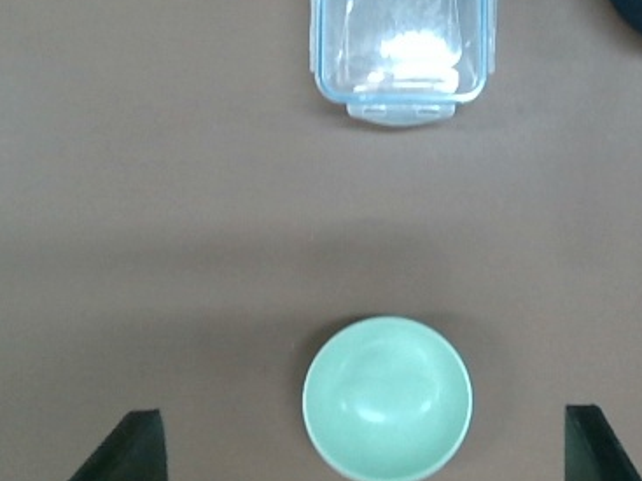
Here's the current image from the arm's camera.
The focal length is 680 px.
the green bowl at column 387, row 399 z distance from camera:
23.7 inches
depth reading for pixel column 375, row 322:
22.8 inches
depth to pixel column 585, row 200:
22.2 inches
less depth (pixel column 445, row 411 vs pixel column 329, row 21):
Pixel column 329, row 21
pixel column 258, row 118 depth:
23.1 inches
depth of pixel column 111, row 424:
24.9 inches
camera range to pixel column 494, row 81:
22.1 inches
est. distance pixel column 111, row 424 to the green bowl at column 387, row 399:
9.5 inches
